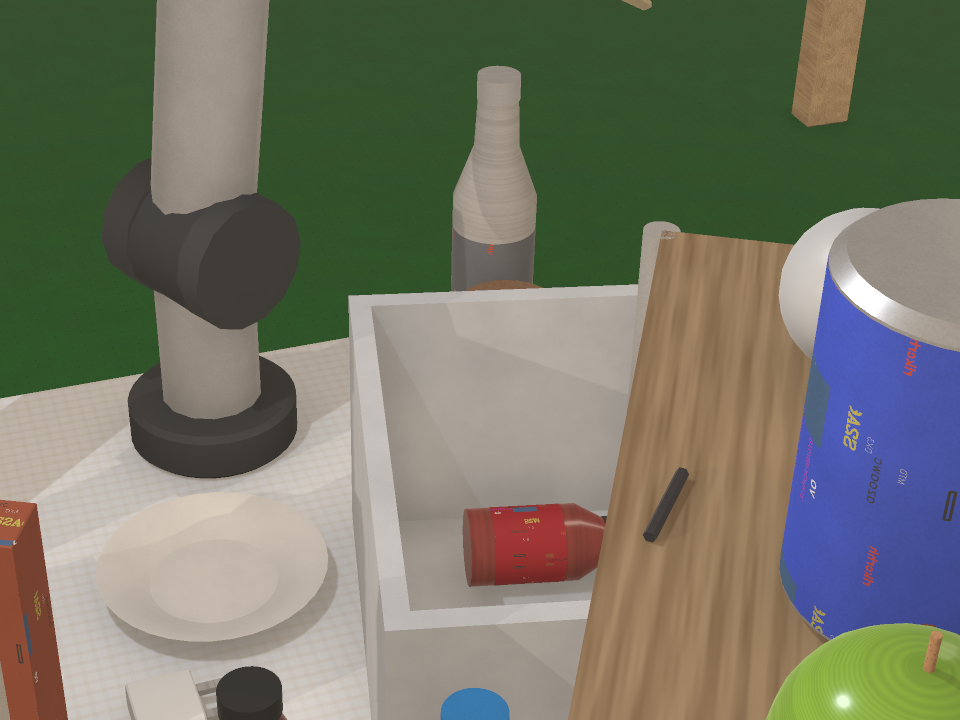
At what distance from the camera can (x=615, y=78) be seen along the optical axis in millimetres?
3538

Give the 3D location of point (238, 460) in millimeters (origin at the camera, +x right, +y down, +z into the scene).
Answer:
(-163, 68, 1161)

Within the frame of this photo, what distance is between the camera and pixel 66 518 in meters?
1.13

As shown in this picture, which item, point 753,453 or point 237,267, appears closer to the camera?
point 753,453

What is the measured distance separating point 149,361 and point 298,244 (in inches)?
60.63

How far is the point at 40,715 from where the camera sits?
89.0 centimetres

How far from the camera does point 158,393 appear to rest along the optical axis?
1.19 meters

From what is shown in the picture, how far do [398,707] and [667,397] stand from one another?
12.34 inches

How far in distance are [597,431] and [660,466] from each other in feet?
1.87

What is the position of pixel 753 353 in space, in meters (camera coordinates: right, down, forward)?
(0.095, -0.002, 0.596)

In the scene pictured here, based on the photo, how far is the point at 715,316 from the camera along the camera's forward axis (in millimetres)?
615

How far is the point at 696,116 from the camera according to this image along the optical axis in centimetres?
339.6

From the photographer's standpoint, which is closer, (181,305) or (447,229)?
(181,305)

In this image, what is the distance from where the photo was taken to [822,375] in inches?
17.44

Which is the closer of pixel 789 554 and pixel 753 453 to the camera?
pixel 789 554

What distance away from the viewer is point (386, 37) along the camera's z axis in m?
3.68

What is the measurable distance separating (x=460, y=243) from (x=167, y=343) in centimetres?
22.3
